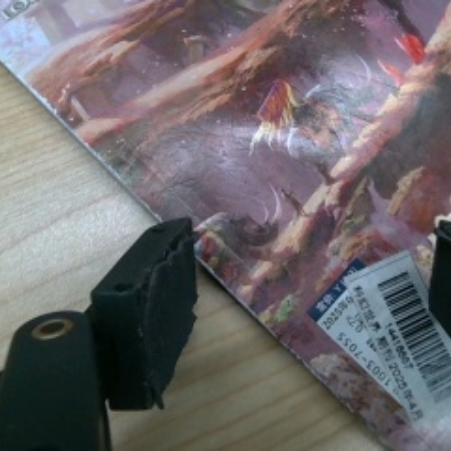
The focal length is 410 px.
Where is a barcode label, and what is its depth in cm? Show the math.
Location: (397, 329)
Edge pixels: (374, 265), (447, 411)
Span in the image = sqrt((447 - 374)^2 + (411 - 265)^2) = 163 px
Real span: about 4.1 cm
Distance = focal length * real span / span in the image = 410 * 4.1 / 163 = 10.3 cm
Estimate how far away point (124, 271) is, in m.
0.07
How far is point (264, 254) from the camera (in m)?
0.11
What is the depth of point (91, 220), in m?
0.11
